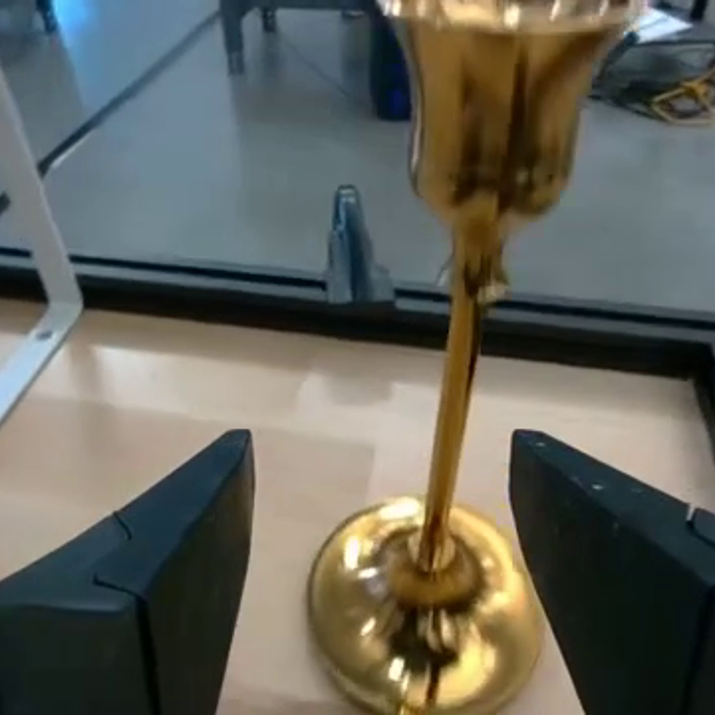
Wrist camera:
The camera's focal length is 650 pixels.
<question>Left or right: where is the tall brass candle stick relative to the jaws?</question>
<answer>right</answer>
<question>If the hand keeps moving straight where it points, how far until the fingertips are level with the tall brass candle stick in mm?</question>
<answer>36 millimeters</answer>
<question>In image space from the wrist cam, does the gripper go up or down toward the tall brass candle stick?</question>
<answer>down</answer>
